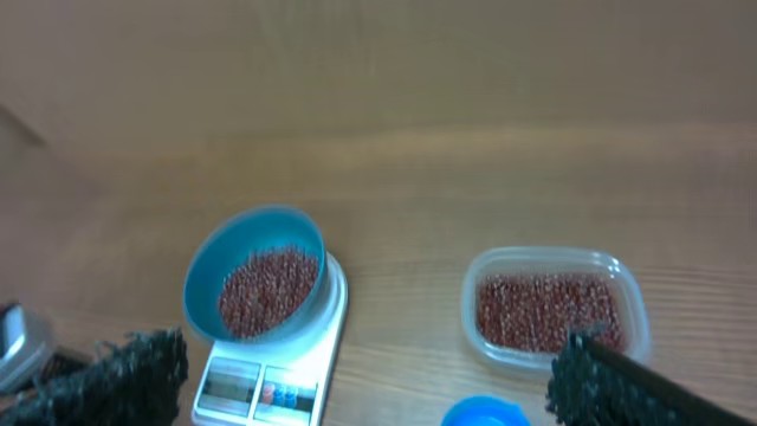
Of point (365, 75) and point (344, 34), point (365, 75) is lower.
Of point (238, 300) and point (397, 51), point (397, 51) is higher.
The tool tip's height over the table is 13.7 in.
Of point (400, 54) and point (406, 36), point (400, 54) is lower.
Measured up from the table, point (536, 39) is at 5.4 in.
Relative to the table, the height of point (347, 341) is 0.0 in.
